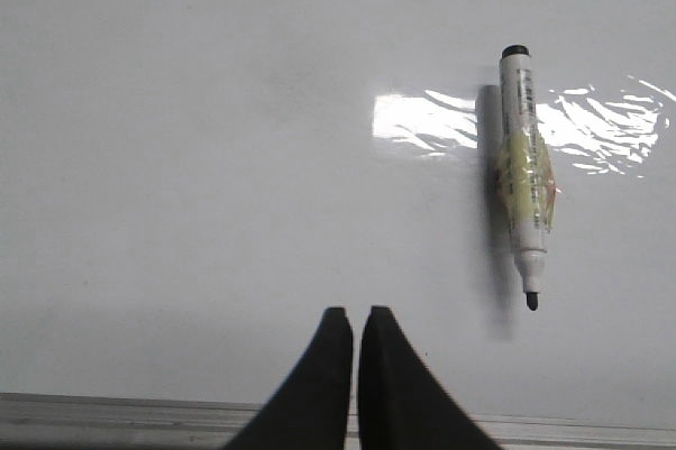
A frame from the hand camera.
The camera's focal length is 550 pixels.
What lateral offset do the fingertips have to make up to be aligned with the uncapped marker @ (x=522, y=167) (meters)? 0.079 right
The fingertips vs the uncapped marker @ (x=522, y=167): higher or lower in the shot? lower
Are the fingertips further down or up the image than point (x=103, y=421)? up
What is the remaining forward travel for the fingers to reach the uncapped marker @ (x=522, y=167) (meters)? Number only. 0.149
